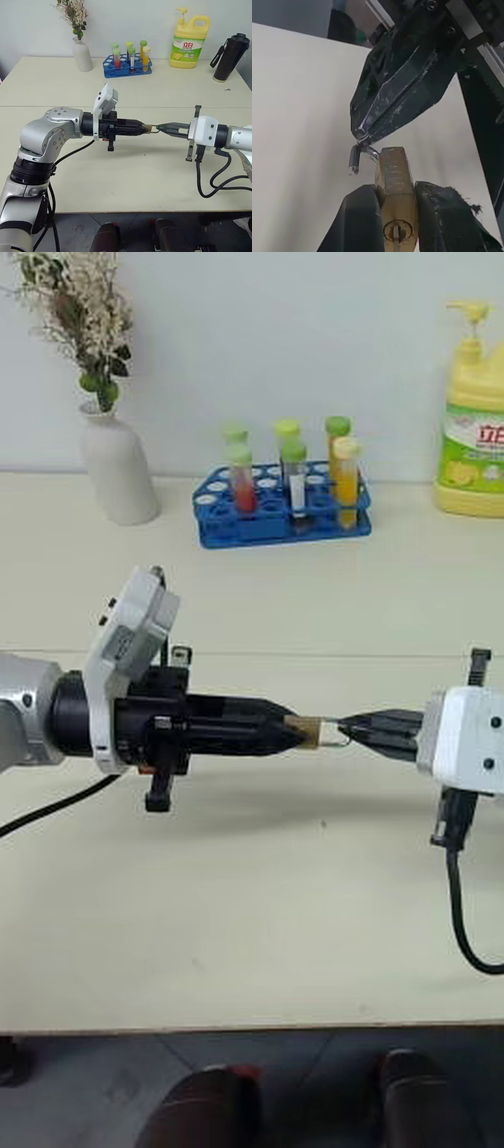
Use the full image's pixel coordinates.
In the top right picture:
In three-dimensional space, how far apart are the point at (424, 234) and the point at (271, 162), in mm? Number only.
268
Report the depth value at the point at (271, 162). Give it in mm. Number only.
331
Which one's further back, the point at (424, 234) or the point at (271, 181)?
point at (271, 181)
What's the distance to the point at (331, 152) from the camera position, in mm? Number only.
362
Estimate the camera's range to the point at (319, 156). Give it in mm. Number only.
353
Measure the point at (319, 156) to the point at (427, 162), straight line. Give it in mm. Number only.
113
